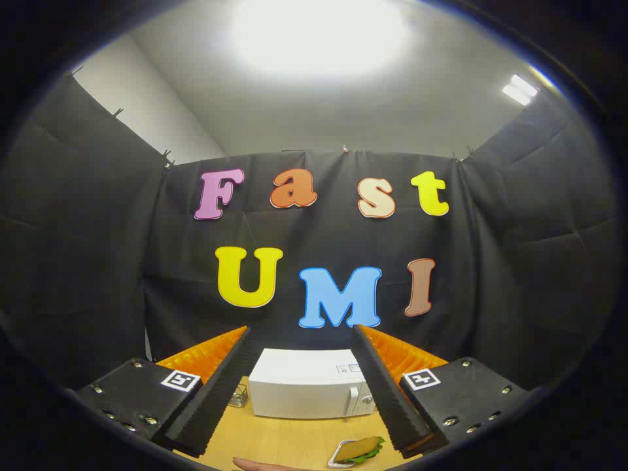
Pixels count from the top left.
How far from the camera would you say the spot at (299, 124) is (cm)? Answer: 205.6cm
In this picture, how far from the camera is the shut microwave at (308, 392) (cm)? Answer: 45.7cm
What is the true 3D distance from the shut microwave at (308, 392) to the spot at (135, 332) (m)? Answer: 0.888m
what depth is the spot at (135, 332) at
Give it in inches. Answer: 26.1in
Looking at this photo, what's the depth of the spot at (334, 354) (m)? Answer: 0.696m
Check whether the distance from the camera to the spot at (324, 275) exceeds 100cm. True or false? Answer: false
